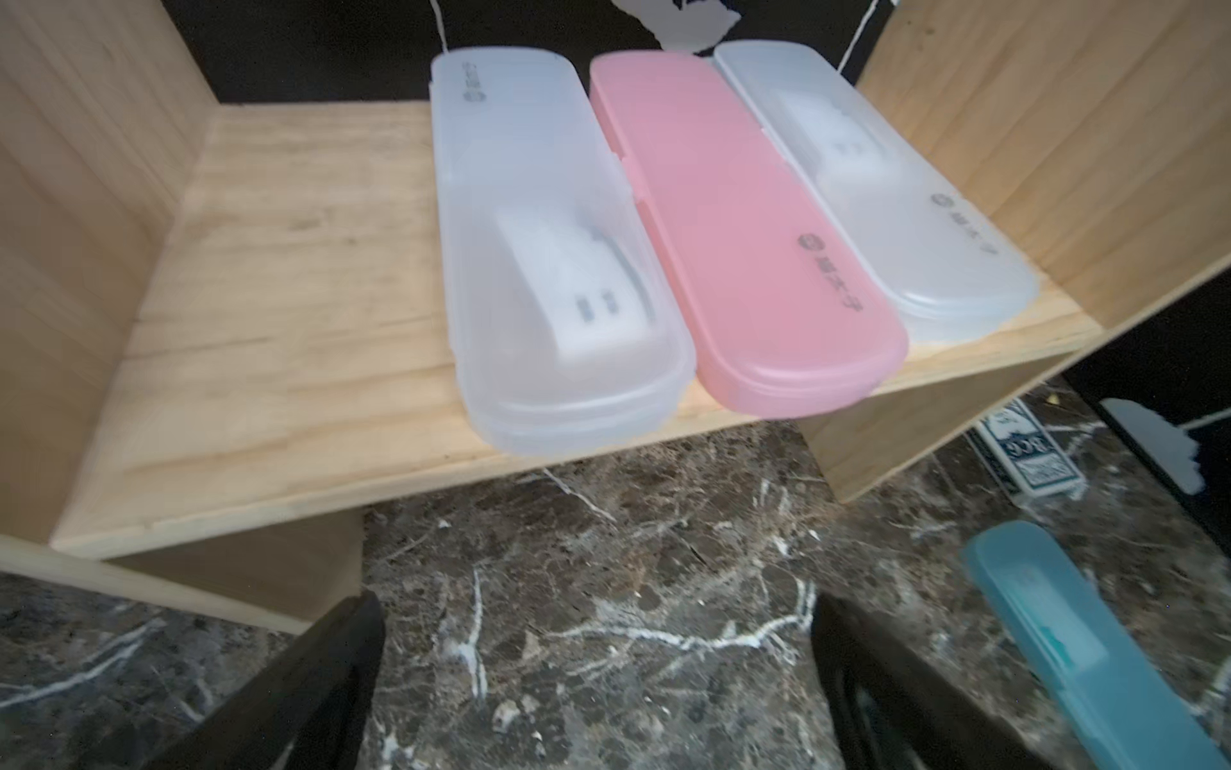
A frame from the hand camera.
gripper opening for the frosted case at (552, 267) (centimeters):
7.5
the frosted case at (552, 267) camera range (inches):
5.7
